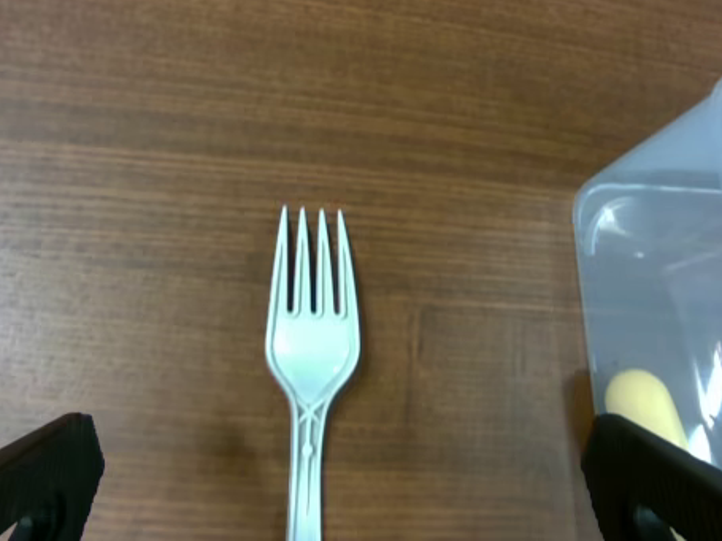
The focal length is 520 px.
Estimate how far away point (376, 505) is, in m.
0.153
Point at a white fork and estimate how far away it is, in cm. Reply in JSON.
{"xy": [311, 340], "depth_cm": 15.6}
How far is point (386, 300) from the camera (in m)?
0.170
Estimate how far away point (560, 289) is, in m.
0.182
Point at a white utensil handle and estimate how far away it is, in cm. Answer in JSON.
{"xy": [308, 416], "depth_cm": 15.2}
